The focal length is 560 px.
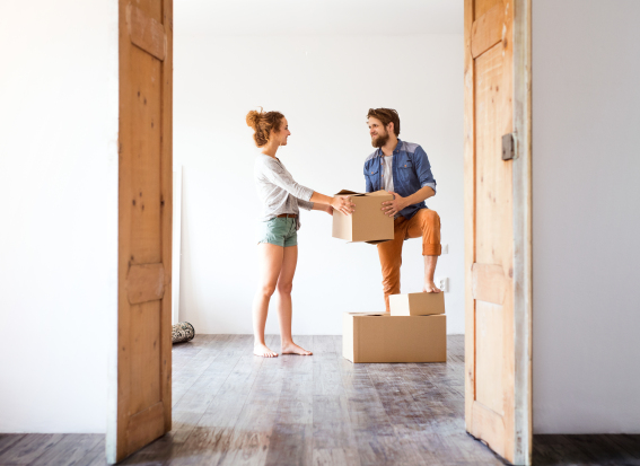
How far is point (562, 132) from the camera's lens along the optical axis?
204 cm

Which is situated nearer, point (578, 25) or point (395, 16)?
point (578, 25)

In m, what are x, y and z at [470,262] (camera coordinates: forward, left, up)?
(2.06, -0.56, -0.11)

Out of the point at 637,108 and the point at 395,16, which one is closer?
the point at 637,108

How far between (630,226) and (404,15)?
2951 mm

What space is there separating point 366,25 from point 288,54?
715 mm

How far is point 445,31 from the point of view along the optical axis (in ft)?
15.5

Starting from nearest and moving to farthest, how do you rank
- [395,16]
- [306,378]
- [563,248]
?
[563,248]
[306,378]
[395,16]

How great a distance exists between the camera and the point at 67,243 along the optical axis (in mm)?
2074

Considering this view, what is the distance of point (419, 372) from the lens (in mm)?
3213

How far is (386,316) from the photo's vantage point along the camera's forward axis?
3.52 metres

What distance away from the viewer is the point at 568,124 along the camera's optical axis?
2041mm

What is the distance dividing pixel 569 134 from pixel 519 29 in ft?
1.63

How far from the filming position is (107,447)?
5.91 ft

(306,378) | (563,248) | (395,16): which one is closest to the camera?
(563,248)

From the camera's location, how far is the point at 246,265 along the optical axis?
4800 mm

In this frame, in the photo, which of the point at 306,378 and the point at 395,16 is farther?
the point at 395,16

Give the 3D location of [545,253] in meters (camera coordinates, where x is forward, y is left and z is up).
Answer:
(2.03, -0.82, -0.07)

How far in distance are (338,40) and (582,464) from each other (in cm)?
392

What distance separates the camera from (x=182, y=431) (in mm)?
2151

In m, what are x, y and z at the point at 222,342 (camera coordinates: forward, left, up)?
(4.32, 0.75, -0.85)

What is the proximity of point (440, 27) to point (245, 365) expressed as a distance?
125 inches

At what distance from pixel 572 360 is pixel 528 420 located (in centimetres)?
43
